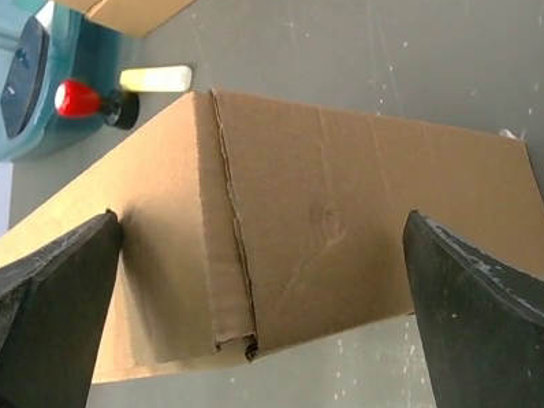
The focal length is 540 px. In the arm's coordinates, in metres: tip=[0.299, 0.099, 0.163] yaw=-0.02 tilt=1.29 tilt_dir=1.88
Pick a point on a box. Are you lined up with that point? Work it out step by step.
Box: at (264, 208)
Where the gripper would land if lowered vertically: (264, 225)
Error right in the picture ≈ 0.017 m
Error up in the picture ≈ 0.000 m
Picture right, in the arm's axes = (cos(yaw), sin(yaw)) = (cos(-0.02), sin(-0.02)) = (1.000, -0.020)
Picture up, in the arm's axes = (-sin(yaw), cos(yaw)) = (0.020, 1.000)
Move = error right × picture right + error up × picture up = 0.017 × (1.000, -0.020) + 0.000 × (0.020, 1.000) = (0.017, 0.000) m
Target = tip + move = (0.299, 0.099) + (0.017, 0.000) = (0.316, 0.099) m
Length of the move = √(0.017² + 0.000²) = 0.017 m
Lined up (within 0.02 m)? 0.017 < 0.02, so yes
